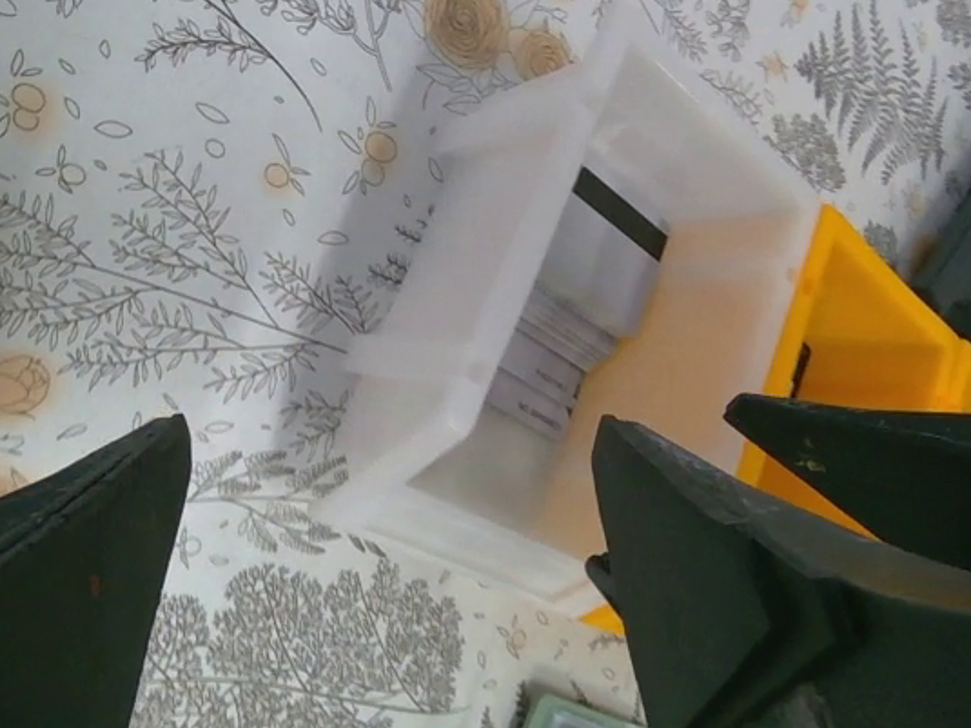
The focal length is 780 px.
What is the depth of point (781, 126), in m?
0.404
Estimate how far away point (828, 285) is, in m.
0.328
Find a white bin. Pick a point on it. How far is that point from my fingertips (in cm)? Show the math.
Where the fingertips would meet: pixel (395, 439), depth ≈ 14.9 cm
White bin: pixel (507, 496), depth ≈ 31.6 cm
Forward = object depth − fingertip depth = 31.6 − 14.9 = 16.7 cm
Right of the fingertips ≈ 4.3 cm
Down from the fingertips ≈ 4.4 cm
Distance = √(forward² + right² + down²) = √(16.7² + 4.3² + 4.4²) = 17.8 cm
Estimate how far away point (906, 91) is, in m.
0.464
